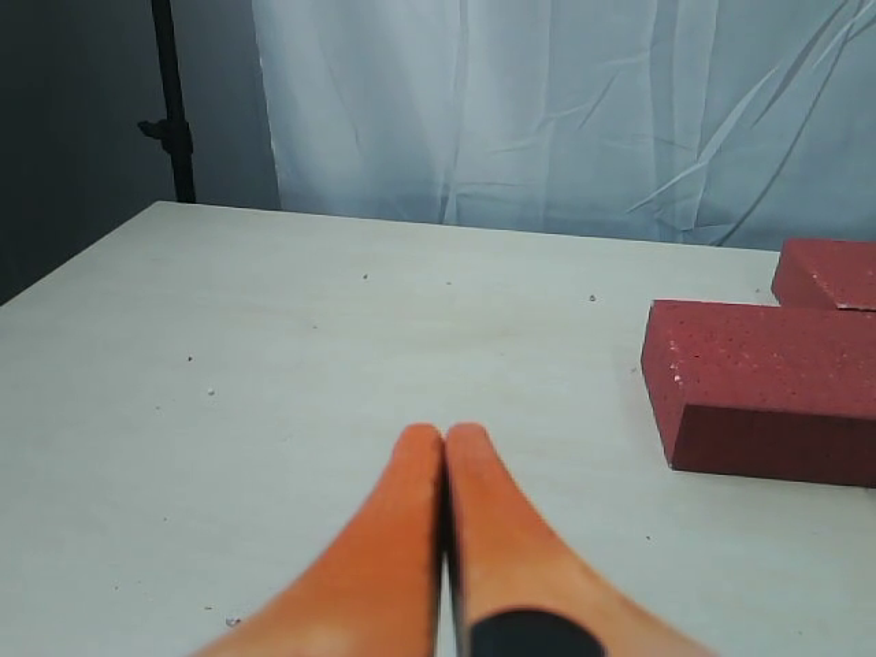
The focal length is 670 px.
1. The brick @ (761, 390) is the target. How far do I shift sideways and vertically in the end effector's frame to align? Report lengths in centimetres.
18.0 centimetres to the right, then 11.1 centimetres down
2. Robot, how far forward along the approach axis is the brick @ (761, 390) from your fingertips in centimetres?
roughly 23.7 centimetres
